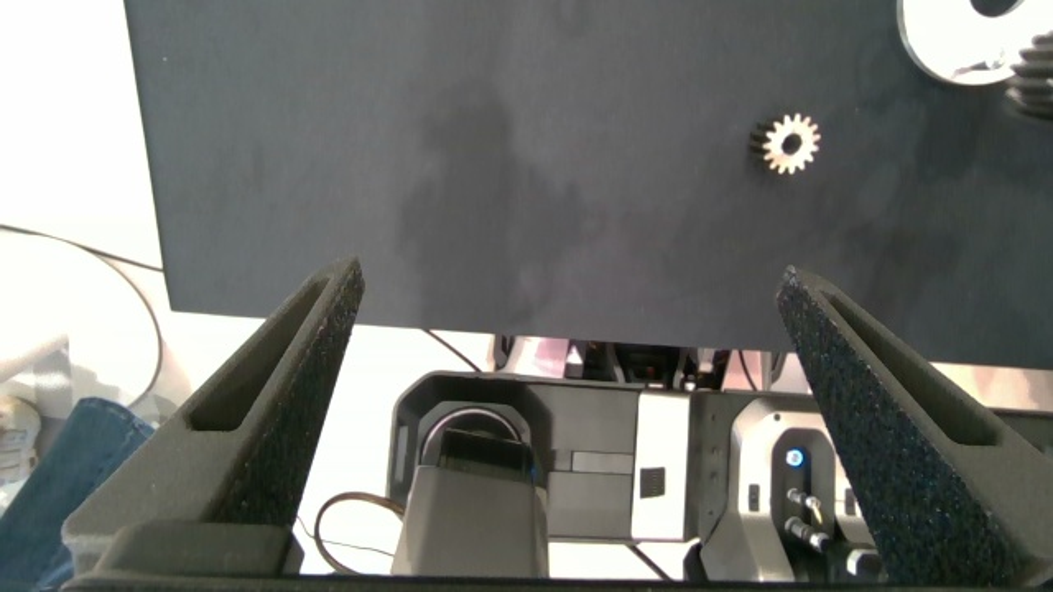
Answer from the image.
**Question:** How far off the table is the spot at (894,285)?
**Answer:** It's 0.000 m up.

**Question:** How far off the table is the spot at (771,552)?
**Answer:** It's 0.044 m up.

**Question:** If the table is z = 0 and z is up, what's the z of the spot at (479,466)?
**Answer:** It's 0.116 m up.

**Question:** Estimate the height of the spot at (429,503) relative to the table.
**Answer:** It's 0.147 m up.

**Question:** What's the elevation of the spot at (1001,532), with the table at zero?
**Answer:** Its height is 0.358 m.

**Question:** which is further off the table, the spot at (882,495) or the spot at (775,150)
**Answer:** It's the spot at (882,495).

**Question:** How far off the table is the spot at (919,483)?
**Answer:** Its height is 0.345 m.

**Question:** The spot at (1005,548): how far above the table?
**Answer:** Its height is 0.359 m.

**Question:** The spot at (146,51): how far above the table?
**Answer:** Its height is 0.000 m.

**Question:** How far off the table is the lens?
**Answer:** It's 0.405 m up.

